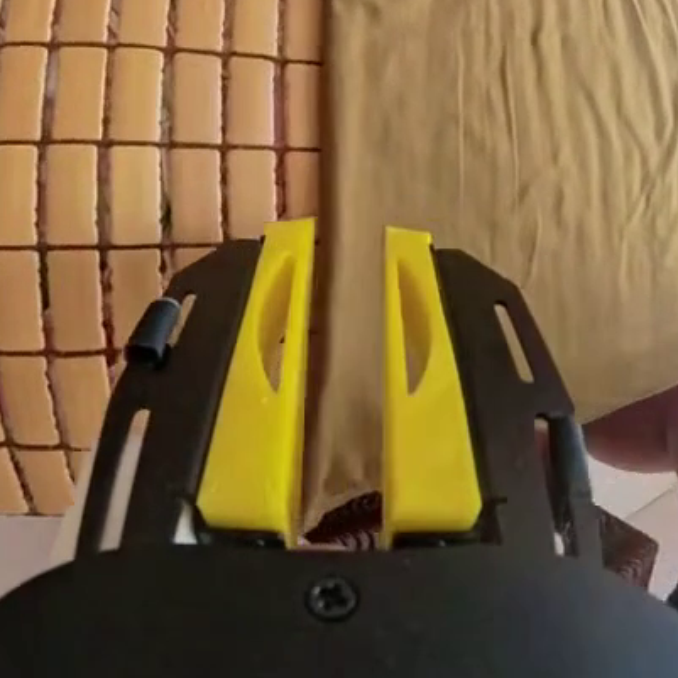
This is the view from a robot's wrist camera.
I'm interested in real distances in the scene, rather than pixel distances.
<question>The spot at (464, 621) is how far from the spot at (53, 447)? Round it. Answer in a sentence.</question>
<answer>It's about 18 cm.</answer>
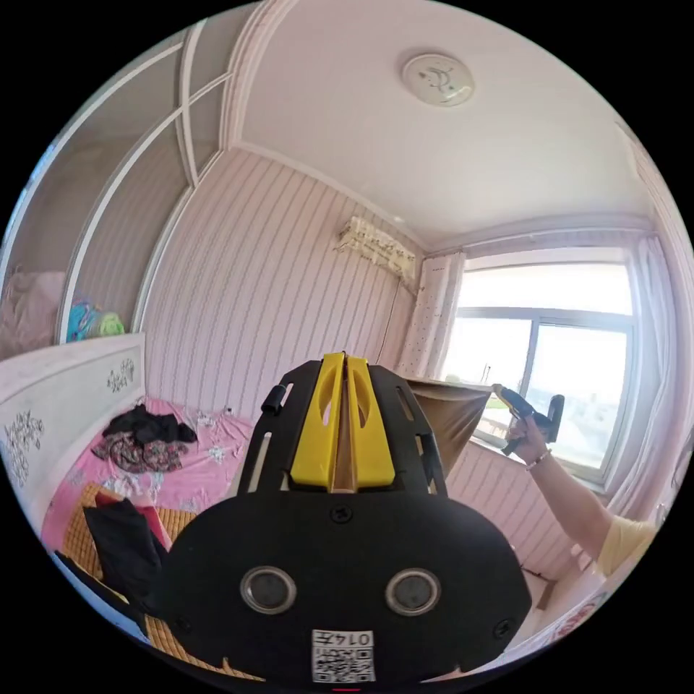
<question>The spot at (465, 364) is how far from the spot at (330, 256)? Round it. Answer in a sentence.</question>
<answer>It's about 185 cm.</answer>
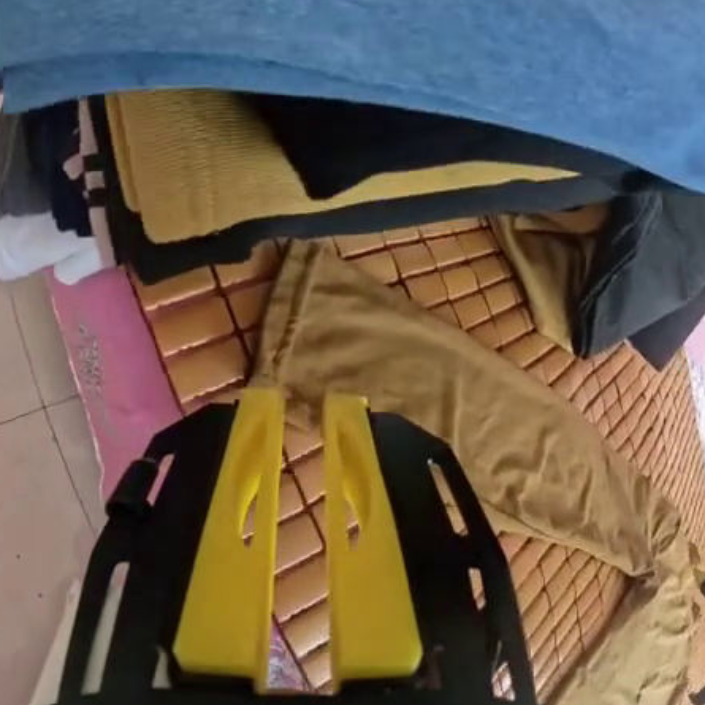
<question>The spot at (29, 672) is how far from the spot at (385, 241)? Round it. Answer in a sentence.</question>
<answer>It's about 70 cm.</answer>
